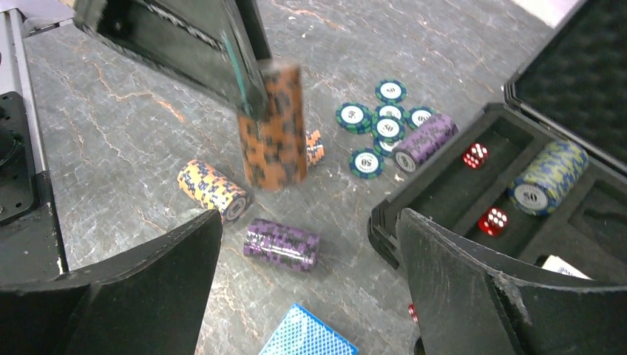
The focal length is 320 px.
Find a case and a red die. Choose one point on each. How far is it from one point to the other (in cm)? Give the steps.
Case: at (565, 90), depth ≈ 33.2 cm
Red die: at (475, 155), depth ≈ 31.6 cm
Offset across the image ≈ 12.4 cm
Depth offset = 33.2 - 31.6 = 1.6 cm
Distance = √(offset across the image² + depth offset²) = √(12.4² + 1.6²) = 12.5 cm
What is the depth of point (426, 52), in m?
0.455
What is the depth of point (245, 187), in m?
0.363
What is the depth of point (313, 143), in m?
0.341
